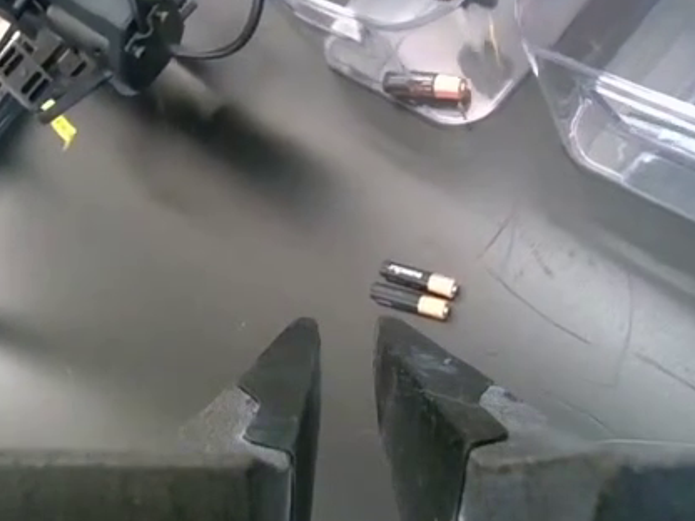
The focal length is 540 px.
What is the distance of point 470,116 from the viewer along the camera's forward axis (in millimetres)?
332

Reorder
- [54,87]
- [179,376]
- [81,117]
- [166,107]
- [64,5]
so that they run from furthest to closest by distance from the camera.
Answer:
[81,117]
[166,107]
[54,87]
[179,376]
[64,5]

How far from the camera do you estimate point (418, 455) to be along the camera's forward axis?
7.9 cm

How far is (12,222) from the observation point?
49.9cm

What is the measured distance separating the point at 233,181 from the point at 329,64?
11.1 centimetres

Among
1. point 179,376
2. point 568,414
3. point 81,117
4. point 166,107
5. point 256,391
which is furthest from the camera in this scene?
point 81,117

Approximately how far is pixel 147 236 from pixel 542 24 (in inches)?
12.24

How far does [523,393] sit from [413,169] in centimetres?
14.3

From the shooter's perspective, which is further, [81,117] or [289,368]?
[81,117]

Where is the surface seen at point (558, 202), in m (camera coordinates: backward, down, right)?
(-0.297, -0.031, 0.110)

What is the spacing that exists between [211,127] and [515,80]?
22.8cm

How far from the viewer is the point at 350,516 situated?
0.942 ft

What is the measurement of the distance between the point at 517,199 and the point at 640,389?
0.111 meters

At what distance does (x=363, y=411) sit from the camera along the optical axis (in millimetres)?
302

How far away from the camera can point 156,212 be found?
418 mm

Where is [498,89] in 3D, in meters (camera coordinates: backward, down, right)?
(-0.331, -0.102, 0.089)

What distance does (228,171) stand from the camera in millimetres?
400

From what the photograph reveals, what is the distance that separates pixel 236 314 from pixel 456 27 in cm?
23.6

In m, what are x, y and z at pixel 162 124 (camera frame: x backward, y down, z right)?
(-0.451, -0.117, -0.159)

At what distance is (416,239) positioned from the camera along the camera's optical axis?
0.323m

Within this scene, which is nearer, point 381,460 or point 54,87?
point 381,460

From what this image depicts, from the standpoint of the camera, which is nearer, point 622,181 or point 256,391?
point 256,391

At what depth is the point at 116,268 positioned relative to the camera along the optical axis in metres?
0.417
